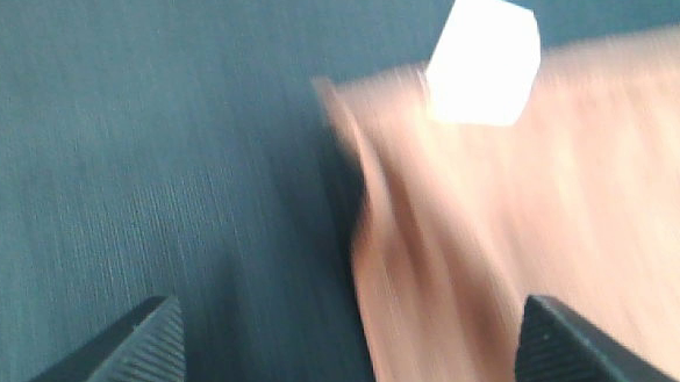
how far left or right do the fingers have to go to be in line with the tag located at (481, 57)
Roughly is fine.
51 mm right
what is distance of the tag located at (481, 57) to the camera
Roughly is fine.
220 mm
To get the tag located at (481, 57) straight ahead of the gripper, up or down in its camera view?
Up
